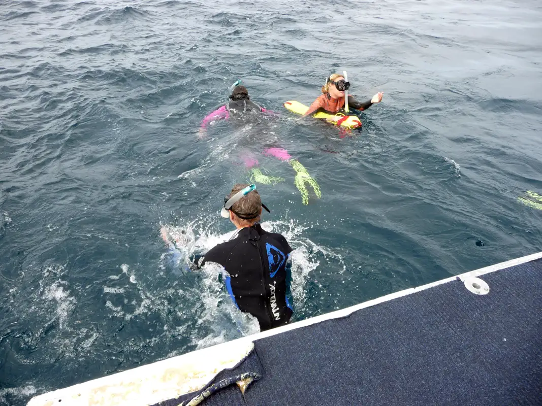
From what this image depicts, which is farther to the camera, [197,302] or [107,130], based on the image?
[107,130]

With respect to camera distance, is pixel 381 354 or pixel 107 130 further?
pixel 107 130

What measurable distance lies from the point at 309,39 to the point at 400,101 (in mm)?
7202

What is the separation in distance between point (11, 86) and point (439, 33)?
17214mm

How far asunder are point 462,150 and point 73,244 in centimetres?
677

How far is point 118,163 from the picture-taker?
238 inches

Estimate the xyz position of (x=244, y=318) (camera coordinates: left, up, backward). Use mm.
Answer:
(249, -1089, -3232)

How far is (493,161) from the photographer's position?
20.8 ft

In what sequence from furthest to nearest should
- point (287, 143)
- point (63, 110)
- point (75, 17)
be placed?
point (75, 17), point (63, 110), point (287, 143)

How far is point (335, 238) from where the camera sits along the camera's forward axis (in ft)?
14.7

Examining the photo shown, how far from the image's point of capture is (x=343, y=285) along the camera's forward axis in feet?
12.5

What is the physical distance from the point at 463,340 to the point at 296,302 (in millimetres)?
1776

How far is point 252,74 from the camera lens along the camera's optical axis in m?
10.6

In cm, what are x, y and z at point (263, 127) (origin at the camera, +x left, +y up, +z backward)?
(15, 155, -701)

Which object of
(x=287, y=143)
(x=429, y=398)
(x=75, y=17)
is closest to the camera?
(x=429, y=398)

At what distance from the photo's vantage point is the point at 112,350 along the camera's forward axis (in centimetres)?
316

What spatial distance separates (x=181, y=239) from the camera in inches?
162

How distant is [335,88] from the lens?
6.96 metres

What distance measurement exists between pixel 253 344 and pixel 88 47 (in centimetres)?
1349

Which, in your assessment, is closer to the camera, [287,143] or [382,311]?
[382,311]

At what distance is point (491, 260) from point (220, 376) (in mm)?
3750

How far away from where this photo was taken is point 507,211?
4.99m

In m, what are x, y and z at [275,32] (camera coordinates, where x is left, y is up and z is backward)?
(-0.18, 7.45, -14.98)
